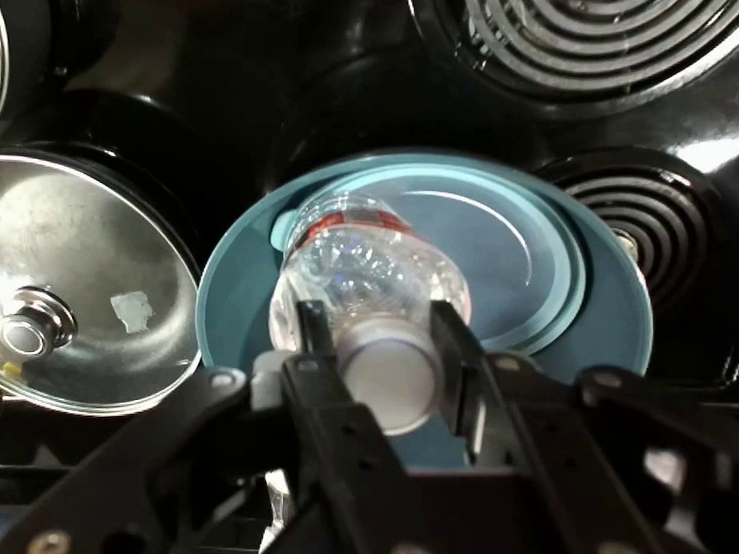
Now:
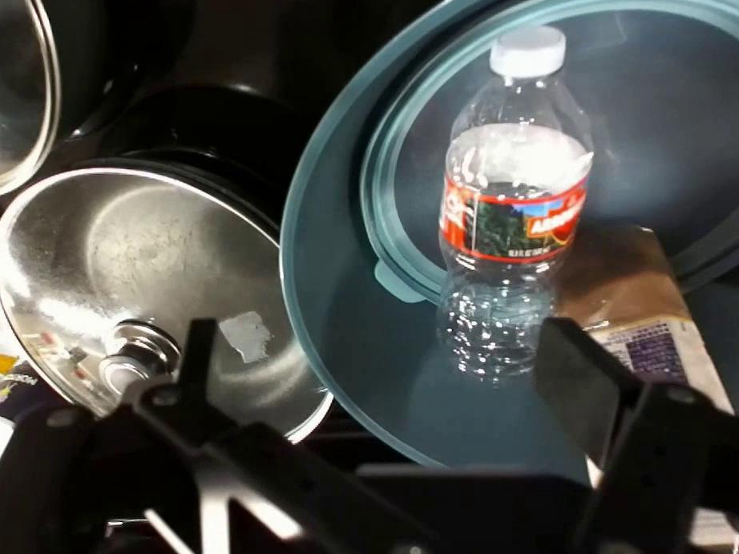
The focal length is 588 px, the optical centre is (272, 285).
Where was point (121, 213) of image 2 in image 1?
[29, 192]
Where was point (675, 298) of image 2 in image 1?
hidden
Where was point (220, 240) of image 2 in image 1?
[118, 229]
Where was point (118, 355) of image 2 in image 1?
[16, 315]
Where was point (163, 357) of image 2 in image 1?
[57, 320]
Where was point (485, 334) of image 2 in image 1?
hidden
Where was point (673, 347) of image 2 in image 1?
hidden
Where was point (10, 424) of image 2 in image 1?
out of view
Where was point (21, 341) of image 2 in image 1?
out of view
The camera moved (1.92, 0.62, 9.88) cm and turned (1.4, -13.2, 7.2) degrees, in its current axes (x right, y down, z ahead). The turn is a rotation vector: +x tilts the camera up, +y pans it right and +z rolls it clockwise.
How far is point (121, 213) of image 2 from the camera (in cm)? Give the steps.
In image 1: (29, 192)
Lens distortion: small
Without the rotation = (29, 192) rotated by (-1.4, 13.2, -7.2) degrees = (168, 233)
Disparity in x = 168 - 121 = 47 px
Pixels from centre = 168 - 272 = -104 px
Depth = (focal length · move right - pixels from centre · move ahead) / disparity = (588 · 1.92 - (-104) · 9.88) / 47 = (1128.96 - (-1027.52)) / 47 = 2156.48 / 47 = 45.9 cm
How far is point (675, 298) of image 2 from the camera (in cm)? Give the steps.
In image 1: hidden, so can't triangulate
Estimated depth ≈ 28.6 cm
